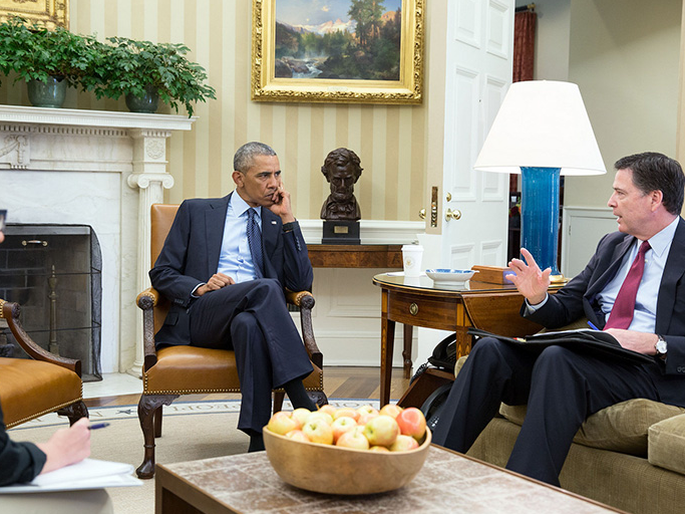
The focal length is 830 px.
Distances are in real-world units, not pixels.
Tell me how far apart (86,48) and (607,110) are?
455 cm

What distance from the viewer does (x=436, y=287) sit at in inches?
124

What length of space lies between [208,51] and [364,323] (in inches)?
75.2

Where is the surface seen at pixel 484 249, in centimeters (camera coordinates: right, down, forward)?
(82, -4, 478)

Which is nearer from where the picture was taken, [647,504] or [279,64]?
[647,504]

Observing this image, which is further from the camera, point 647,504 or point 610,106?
point 610,106

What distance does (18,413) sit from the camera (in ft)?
8.59

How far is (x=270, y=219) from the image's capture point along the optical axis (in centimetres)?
352

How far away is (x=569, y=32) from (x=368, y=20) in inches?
138

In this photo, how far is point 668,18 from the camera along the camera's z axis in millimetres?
6480

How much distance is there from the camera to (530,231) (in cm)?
334

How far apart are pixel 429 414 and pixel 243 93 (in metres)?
2.78

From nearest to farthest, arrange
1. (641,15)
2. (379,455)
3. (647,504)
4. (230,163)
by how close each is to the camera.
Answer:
(379,455)
(647,504)
(230,163)
(641,15)

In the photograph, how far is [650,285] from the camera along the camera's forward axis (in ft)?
8.79

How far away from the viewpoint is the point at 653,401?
244cm

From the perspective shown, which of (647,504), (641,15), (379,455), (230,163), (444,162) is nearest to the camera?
(379,455)

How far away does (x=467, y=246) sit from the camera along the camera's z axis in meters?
4.58

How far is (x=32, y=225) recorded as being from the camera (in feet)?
15.3

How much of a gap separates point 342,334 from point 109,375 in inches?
55.5

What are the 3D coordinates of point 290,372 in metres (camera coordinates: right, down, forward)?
(-0.19, 0.41, 2.95)

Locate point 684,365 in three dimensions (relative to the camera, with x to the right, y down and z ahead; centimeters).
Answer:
(99, 32, 242)

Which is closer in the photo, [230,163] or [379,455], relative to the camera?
[379,455]

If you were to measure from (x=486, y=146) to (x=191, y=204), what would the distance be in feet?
4.13
